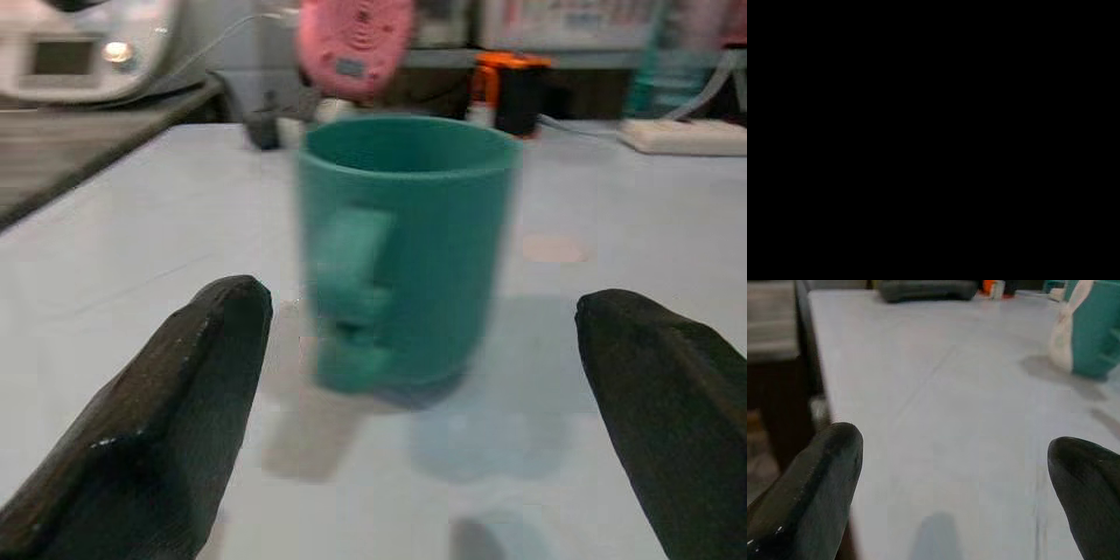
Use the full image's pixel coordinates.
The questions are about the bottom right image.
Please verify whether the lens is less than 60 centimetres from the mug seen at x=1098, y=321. Yes
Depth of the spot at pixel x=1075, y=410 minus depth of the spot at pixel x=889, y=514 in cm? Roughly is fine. The spot at pixel x=1075, y=410 is farther by 10 centimetres.
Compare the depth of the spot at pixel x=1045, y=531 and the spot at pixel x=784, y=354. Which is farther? The spot at pixel x=784, y=354 is more distant.
